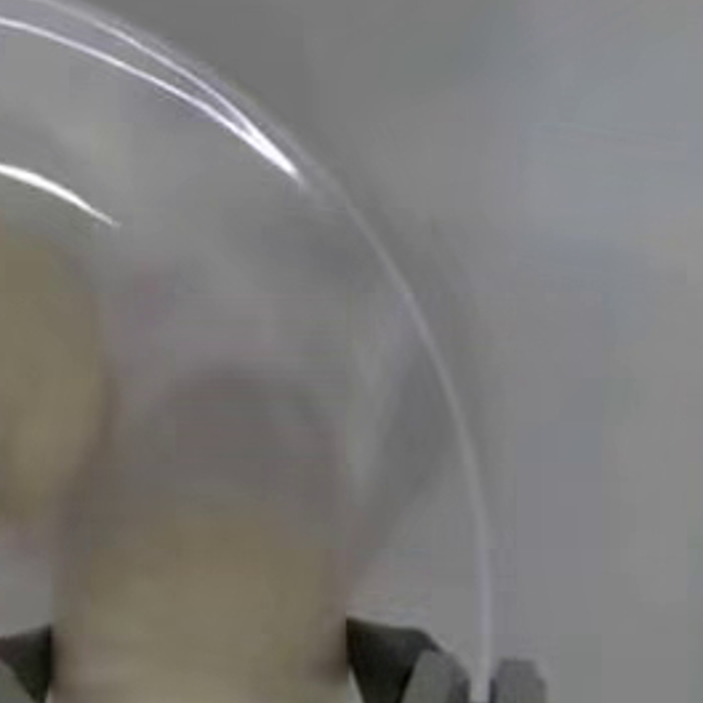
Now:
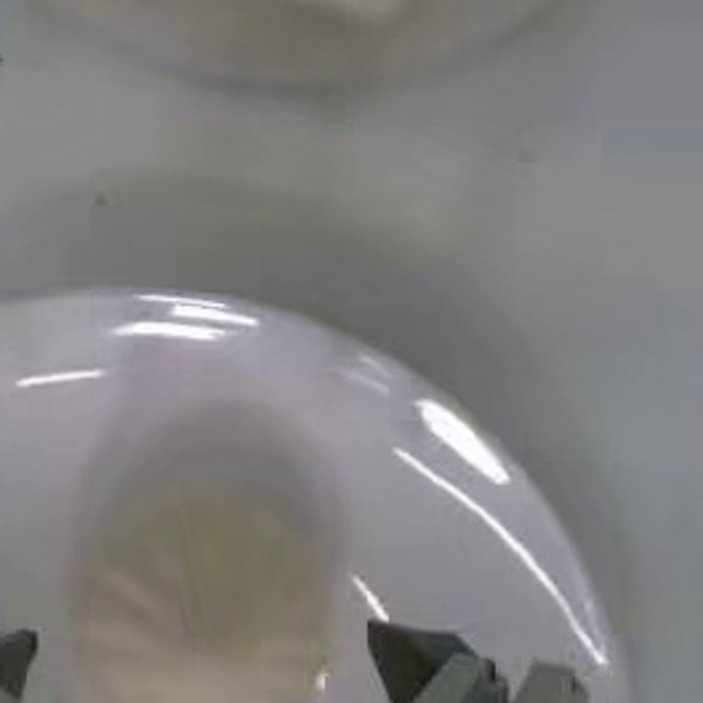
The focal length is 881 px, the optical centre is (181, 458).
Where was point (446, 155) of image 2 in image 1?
out of view
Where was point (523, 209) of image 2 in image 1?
out of view
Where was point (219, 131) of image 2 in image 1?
out of view
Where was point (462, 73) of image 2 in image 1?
out of view
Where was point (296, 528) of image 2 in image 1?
[76, 271]
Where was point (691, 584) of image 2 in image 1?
[551, 329]
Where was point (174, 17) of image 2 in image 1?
out of view
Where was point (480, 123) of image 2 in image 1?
out of view
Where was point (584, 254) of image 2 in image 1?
out of view
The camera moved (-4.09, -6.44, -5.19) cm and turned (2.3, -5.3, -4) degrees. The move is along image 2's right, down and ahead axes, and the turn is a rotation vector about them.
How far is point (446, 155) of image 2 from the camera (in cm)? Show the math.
Same point in image 1: out of view, so can't triangulate
Estimated depth ~ 31.2 cm
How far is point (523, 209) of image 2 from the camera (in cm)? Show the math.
Same point in image 1: out of view, so can't triangulate
Estimated depth ~ 31.3 cm
